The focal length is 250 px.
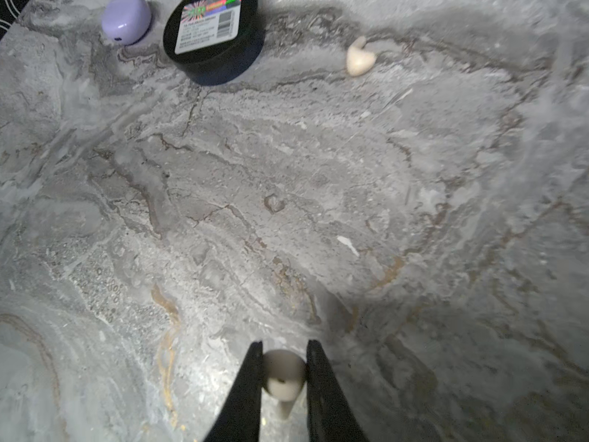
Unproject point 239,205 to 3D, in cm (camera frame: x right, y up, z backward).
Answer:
(-3.6, 1.0, -16.1)

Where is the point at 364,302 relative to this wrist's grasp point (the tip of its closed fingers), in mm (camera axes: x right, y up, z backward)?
(38, 10, -33)

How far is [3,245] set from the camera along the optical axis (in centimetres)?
20.4

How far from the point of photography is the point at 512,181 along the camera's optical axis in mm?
128

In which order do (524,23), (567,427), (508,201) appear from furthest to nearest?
(524,23) > (508,201) > (567,427)

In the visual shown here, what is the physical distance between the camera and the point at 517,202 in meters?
0.125

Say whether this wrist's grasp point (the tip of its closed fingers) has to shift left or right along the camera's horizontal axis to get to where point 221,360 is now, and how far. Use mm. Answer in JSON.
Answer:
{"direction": "left", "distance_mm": 38}

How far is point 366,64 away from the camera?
163 mm

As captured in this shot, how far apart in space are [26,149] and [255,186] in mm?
253

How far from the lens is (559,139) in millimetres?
129

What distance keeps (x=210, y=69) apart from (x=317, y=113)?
0.090 m

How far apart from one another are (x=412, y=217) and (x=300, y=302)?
2.91 inches

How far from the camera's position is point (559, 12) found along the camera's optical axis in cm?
14.6

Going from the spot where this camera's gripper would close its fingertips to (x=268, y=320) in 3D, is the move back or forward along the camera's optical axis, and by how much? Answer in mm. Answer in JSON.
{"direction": "forward", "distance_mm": 41}

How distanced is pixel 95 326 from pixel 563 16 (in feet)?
1.108

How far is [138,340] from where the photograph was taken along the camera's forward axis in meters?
0.152

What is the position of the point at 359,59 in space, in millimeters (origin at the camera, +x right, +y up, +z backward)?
(42, 99, -162)

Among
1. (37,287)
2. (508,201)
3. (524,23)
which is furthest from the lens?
(37,287)

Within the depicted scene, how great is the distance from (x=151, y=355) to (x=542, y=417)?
0.191 meters

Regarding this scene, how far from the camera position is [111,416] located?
0.143 m

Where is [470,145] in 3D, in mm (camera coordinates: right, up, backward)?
(97, 39, -138)

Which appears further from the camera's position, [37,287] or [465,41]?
[37,287]

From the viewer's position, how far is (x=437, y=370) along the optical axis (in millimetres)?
115

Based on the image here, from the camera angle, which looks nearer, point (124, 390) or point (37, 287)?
point (124, 390)

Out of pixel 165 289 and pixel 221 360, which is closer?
pixel 221 360

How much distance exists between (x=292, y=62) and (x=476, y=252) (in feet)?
0.544

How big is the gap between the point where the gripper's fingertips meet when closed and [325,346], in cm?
3.8
